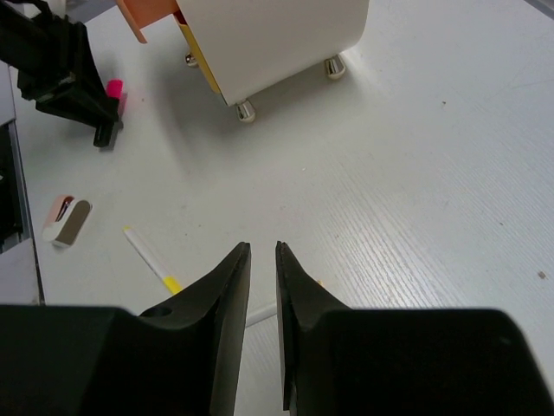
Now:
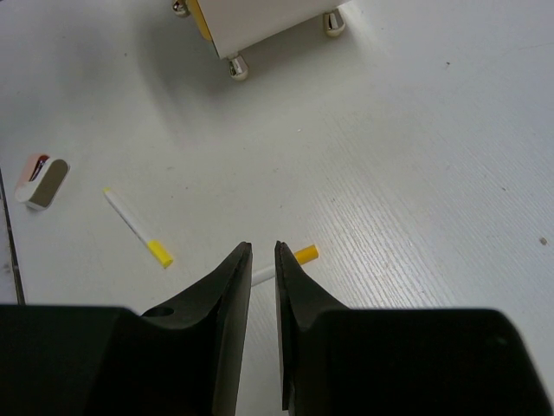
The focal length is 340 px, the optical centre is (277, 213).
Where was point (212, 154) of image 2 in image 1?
[223, 193]
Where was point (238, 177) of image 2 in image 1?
[247, 215]
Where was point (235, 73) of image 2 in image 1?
[243, 116]
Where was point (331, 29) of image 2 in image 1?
[332, 73]
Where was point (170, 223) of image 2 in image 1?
[184, 259]
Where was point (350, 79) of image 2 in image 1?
[351, 119]
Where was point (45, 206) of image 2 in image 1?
[69, 244]
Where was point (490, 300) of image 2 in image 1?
hidden
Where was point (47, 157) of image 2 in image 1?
[72, 198]
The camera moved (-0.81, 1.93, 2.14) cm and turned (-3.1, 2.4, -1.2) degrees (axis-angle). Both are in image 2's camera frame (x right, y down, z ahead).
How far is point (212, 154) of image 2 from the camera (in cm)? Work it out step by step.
Same point in image 1: (223, 193)
Lens distortion: small
With the camera's turn undone = (223, 193) rotated by (3.1, -2.4, 1.2) degrees = (209, 173)
Disparity in y = 173 − 154 = 19 px
Pixels from centre = 173 − 213 = -40 px
Depth = (focal length × move down − pixels from centre × move ahead) ÷ disparity = (340 × 1.93 − (-40) × 2.14) ÷ 19 = (656.2 − (-85.6)) ÷ 19 = 741.8 ÷ 19 = 39.0 cm
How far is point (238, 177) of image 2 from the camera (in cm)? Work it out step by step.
Same point in image 1: (247, 215)
Lens distortion: small
With the camera's turn undone = (247, 215) rotated by (3.1, -2.4, 1.2) degrees = (233, 196)
Disparity in y = 196 − 177 = 19 px
Pixels from centre = 196 − 213 = -17 px
Depth = (focal length × move down − pixels from centre × move ahead) ÷ disparity = (340 × 1.93 − (-17) × 2.14) ÷ 19 = (656.2 − (-36.38)) ÷ 19 = 692.58 ÷ 19 = 36.5 cm
